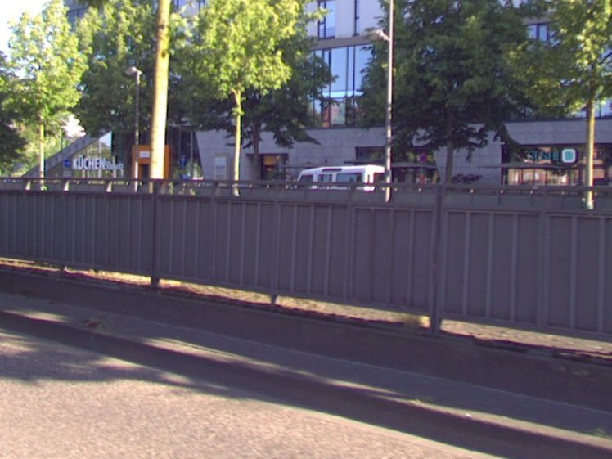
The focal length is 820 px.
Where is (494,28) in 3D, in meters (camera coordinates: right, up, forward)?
(7.01, 7.29, 30.13)

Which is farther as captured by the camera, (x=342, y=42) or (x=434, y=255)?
(x=342, y=42)

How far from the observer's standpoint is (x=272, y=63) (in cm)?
2247

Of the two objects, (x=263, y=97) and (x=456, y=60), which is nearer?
(x=456, y=60)

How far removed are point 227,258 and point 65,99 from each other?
24.8 m

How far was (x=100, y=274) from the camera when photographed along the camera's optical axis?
8.04m

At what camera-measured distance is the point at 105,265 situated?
7.67 metres

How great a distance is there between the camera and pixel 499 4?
29846 millimetres

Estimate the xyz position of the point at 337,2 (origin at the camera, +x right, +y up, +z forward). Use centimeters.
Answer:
(202, 1413, 5134)

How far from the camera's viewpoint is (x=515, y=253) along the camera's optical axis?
5.07 meters

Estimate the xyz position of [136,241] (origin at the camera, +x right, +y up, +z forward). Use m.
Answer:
(-1.55, -0.11, 7.42)

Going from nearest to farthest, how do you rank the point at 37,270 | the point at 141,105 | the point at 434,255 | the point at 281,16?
1. the point at 434,255
2. the point at 37,270
3. the point at 281,16
4. the point at 141,105

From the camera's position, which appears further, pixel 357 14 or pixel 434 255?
pixel 357 14

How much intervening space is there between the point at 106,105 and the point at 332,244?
39113mm

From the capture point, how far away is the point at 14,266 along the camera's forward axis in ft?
28.3

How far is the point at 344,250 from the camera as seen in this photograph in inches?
232

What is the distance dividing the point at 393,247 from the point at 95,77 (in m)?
38.4

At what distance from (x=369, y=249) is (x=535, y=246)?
3.99ft

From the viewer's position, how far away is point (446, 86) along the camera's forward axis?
2914 cm

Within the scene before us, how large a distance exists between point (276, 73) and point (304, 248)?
1821 cm

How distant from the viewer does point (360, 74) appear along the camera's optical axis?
111ft

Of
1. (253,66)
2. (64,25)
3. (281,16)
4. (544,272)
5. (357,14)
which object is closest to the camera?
(544,272)

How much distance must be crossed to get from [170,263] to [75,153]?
2622 inches
